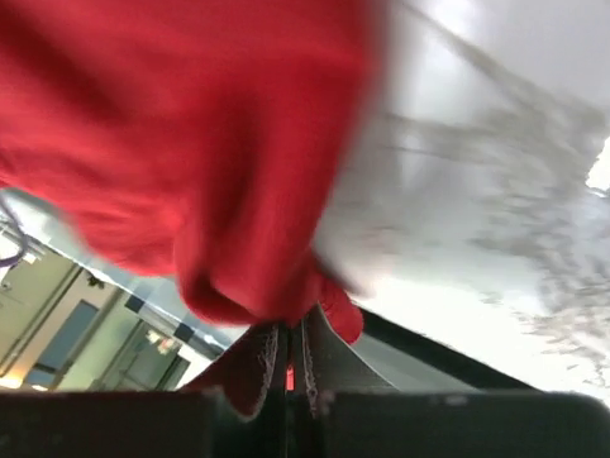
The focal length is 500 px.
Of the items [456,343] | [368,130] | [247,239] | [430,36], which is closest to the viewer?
[430,36]

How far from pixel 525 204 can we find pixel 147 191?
9.7 centimetres

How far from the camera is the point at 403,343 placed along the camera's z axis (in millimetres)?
195

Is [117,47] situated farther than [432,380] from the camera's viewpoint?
No

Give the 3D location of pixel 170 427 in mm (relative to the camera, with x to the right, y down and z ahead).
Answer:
(-9, 13, 33)

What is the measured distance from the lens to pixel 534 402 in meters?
0.034

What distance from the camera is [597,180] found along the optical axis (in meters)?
0.063

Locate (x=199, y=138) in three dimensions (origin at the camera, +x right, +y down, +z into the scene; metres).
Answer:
(-0.021, -0.018, 0.099)

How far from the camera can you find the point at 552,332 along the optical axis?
0.112 metres

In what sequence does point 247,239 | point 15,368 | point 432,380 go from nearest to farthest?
point 247,239 < point 432,380 < point 15,368

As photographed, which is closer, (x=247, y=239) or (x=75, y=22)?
(x=75, y=22)

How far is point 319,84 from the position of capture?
0.237 ft

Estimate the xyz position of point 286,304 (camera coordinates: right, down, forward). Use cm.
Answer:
(-0.5, 1.9, 12.2)

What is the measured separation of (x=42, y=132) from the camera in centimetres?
12.2

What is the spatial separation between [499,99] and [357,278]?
0.097 metres

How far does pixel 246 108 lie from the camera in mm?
84

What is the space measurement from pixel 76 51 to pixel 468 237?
0.081m

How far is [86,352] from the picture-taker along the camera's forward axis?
15.785ft

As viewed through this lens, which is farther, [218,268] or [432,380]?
[432,380]

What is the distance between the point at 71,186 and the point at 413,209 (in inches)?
4.01

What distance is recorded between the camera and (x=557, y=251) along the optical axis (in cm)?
8.2

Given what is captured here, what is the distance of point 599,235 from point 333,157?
1.68 inches

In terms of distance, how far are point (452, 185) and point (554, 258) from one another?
0.022m
